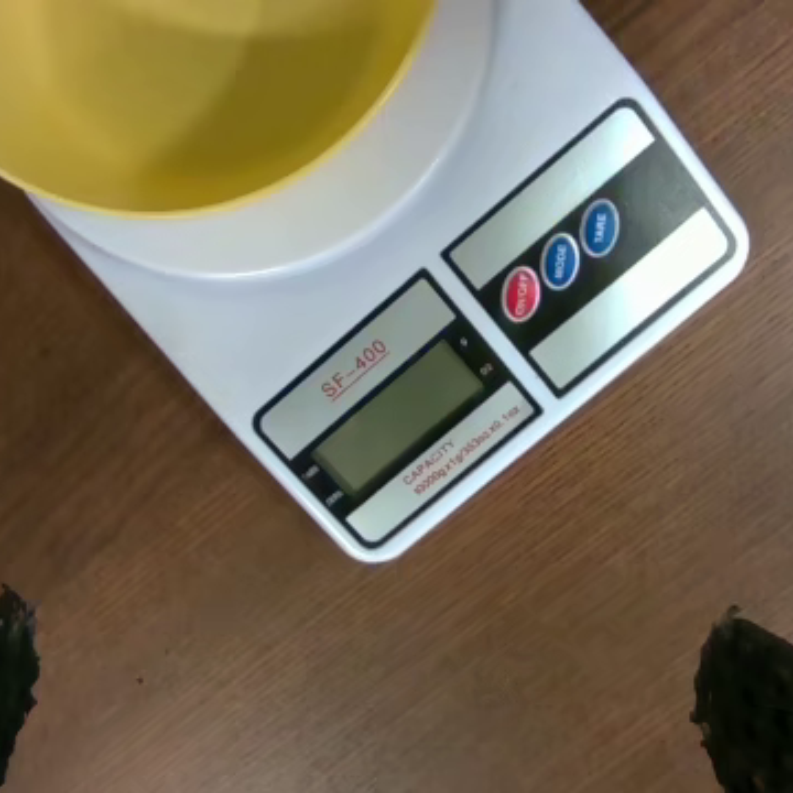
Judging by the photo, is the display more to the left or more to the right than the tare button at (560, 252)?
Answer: left
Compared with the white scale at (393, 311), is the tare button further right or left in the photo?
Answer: right
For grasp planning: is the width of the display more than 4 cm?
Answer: No
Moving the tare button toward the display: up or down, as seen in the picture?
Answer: down
